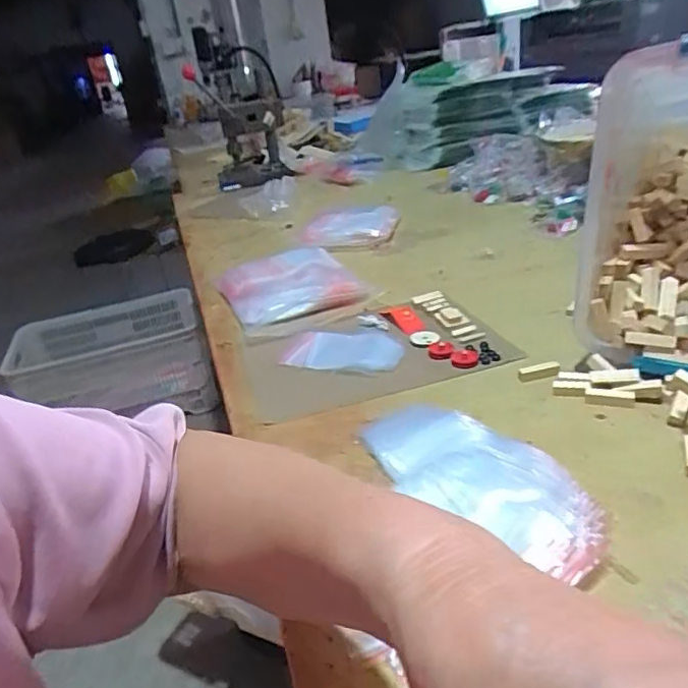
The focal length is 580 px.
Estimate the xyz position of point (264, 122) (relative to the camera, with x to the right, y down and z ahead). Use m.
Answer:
(-0.230, -0.637, 1.683)

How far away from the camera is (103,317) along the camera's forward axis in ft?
7.416

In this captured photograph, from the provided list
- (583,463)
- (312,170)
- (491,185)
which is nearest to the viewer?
(583,463)

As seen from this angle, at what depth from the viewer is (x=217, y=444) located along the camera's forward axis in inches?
13.15

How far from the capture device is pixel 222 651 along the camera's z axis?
4.033 feet

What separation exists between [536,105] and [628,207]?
58.39 inches

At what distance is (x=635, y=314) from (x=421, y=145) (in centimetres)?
131.5

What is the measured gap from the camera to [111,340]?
2226mm

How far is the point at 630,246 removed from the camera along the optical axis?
1.893ft

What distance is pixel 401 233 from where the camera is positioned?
43.57 inches

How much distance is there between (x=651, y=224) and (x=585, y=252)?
0.240 ft

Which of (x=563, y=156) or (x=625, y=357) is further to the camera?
(x=563, y=156)

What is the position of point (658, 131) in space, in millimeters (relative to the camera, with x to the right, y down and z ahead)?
(317, -214, 589)

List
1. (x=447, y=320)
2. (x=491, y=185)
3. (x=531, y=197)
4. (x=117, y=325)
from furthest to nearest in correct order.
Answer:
(x=117, y=325), (x=491, y=185), (x=531, y=197), (x=447, y=320)

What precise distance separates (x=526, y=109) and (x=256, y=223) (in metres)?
1.083

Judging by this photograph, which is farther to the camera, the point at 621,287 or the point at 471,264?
the point at 471,264

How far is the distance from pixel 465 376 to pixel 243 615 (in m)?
0.652

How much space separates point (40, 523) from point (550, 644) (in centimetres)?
21.2

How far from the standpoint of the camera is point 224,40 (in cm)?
241.7

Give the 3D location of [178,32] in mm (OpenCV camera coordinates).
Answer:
(-706, -1332, 2499)

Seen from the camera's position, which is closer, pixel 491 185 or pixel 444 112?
pixel 491 185

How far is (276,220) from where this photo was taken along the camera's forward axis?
1.351 metres

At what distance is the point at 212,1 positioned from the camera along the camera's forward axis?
2.292 meters
